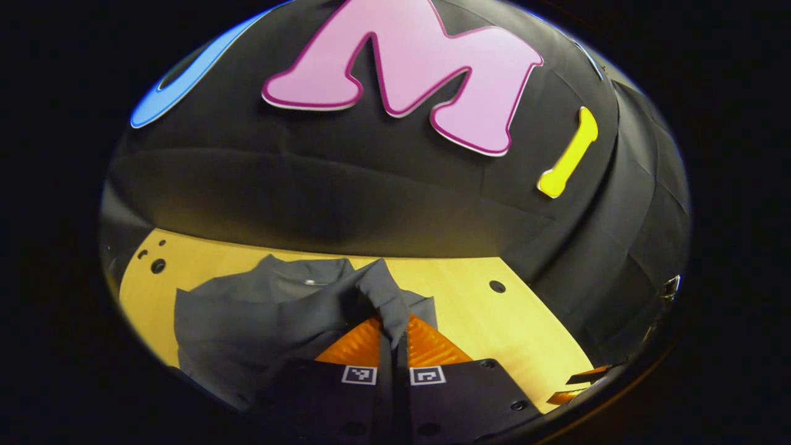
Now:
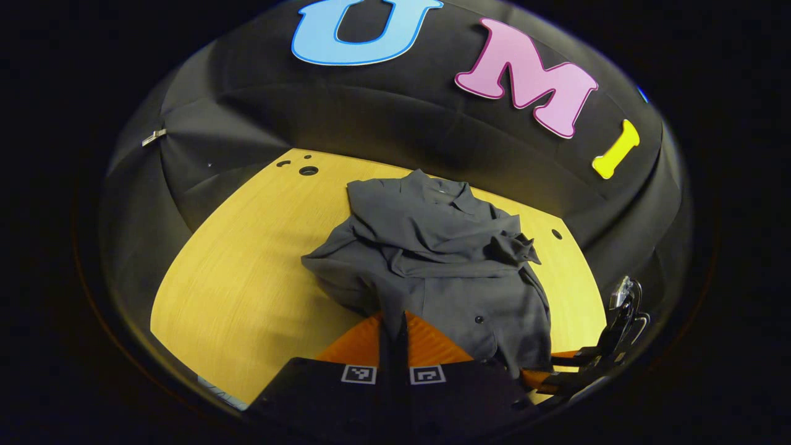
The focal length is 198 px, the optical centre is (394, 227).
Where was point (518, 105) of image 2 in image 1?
[395, 110]
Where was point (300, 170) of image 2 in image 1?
[152, 266]
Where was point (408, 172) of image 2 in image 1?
[261, 258]
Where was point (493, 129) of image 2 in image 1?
[355, 168]
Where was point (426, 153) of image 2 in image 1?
[268, 227]
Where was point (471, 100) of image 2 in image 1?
[301, 123]
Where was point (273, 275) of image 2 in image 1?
out of view
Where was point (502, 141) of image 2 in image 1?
[379, 185]
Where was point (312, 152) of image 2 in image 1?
[168, 235]
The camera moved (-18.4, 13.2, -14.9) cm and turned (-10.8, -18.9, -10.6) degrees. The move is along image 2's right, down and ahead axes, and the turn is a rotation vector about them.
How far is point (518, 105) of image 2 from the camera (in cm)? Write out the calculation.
Same point in image 1: (395, 110)
Lens distortion: too large to triangulate
Depth ≈ 28.9 cm
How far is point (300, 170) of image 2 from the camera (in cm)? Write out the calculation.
Same point in image 1: (152, 266)
Lens distortion: too large to triangulate
Depth ≈ 46.8 cm
